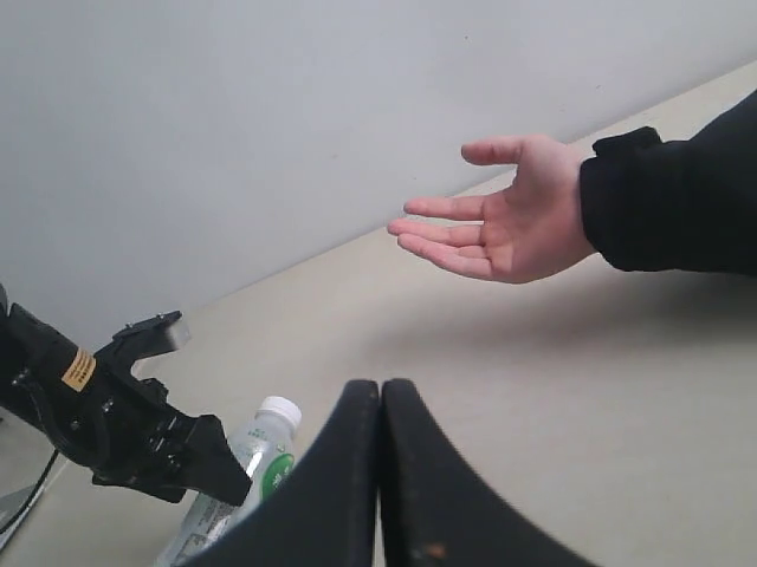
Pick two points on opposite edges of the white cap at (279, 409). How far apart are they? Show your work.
Real size ≈ 4.0 cm
Endpoints: (263, 400), (300, 421)
Size in pixels = √((300 − 263)² + (421 − 400)²) = 43 px
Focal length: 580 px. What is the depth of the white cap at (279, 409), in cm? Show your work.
Depth = focal length × real size / size in pixels = 580 × 4.0 / 43 = 54.0 cm
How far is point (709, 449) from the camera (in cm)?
31.6
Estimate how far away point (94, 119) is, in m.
0.839
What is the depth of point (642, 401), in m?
0.364
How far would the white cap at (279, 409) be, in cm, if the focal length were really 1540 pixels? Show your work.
Depth = focal length × real size / size in pixels = 1540 × 4.0 / 43 = 143.3 cm
